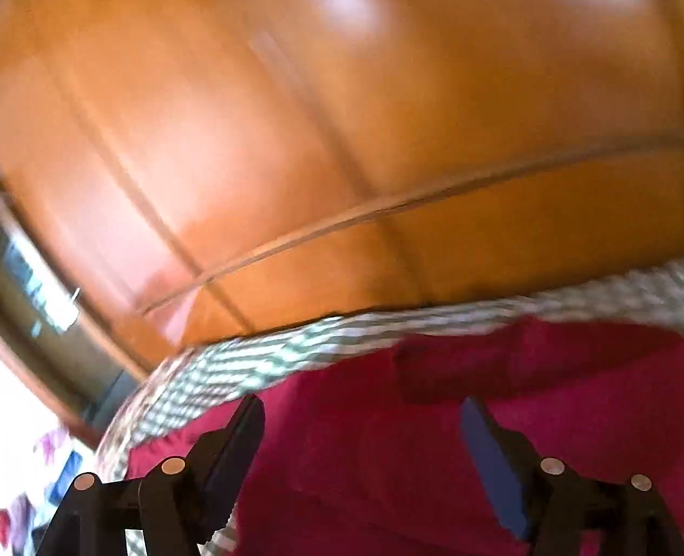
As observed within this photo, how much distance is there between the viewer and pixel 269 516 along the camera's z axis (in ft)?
0.879

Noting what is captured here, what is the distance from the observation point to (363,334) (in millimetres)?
438

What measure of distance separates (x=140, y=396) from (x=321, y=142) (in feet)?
2.398

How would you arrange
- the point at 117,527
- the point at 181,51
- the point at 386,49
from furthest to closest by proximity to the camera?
the point at 181,51 > the point at 386,49 > the point at 117,527

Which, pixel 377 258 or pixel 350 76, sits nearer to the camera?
pixel 350 76

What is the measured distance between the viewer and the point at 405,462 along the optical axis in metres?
0.241

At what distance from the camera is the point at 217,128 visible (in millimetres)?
382

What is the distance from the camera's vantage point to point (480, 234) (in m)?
0.354

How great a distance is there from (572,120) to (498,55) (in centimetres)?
9.0

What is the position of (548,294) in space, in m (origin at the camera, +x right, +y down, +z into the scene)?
(0.232, 0.013, 0.327)

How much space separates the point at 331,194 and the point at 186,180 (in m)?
0.242

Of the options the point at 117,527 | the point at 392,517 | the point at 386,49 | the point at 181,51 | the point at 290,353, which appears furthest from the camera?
the point at 290,353

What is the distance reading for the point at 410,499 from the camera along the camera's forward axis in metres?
0.213

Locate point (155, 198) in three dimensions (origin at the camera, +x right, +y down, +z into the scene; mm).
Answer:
(-329, -147, 514)

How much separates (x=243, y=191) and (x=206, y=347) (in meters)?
0.421

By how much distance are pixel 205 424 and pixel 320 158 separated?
40.8 cm

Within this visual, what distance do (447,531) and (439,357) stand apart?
16.7 cm

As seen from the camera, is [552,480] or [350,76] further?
[350,76]

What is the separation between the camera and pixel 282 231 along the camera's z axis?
46.8 cm

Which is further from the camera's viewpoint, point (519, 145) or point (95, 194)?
point (95, 194)

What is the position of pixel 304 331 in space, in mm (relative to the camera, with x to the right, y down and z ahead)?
(-59, 82, 515)

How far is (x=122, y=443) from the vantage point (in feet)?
1.845

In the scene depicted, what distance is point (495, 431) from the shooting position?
0.083m
